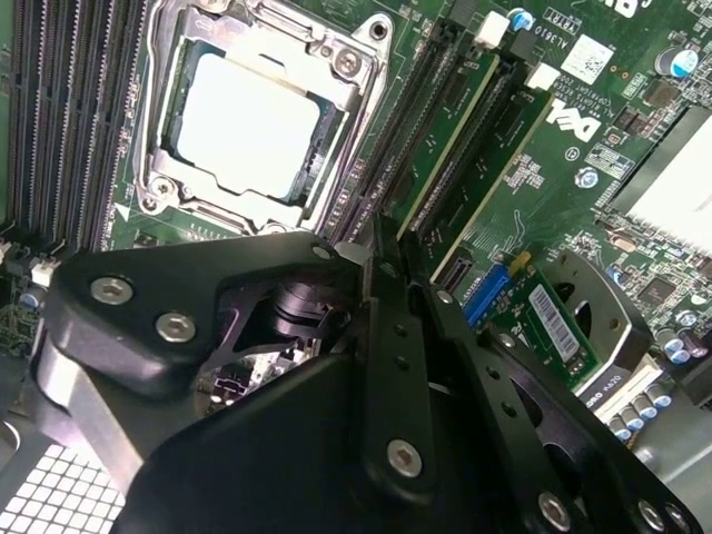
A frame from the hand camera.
[request] I'm trying to figure out if pixel 359,343 or pixel 19,377 is closer to the camera. Which?
[reply] pixel 359,343
[request] How far is pixel 151,323 from where the picture was taken? Report lengths in millimetres. Digits only.
[reply] 69
[request] Which has the larger depth value, pixel 492,437 or pixel 676,320?
[reply] pixel 676,320
[request] What's the z-distance of pixel 462,71 from the camera? Report lengths in millimetres. Digits only.
[reply] 145
[request] Range to pixel 501,29? Report lengths in millimetres. Digits only.
[reply] 125
[request] How far does pixel 676,320 sit from pixel 19,377? Report lengths in millimetres. Digits only.
[reply] 312
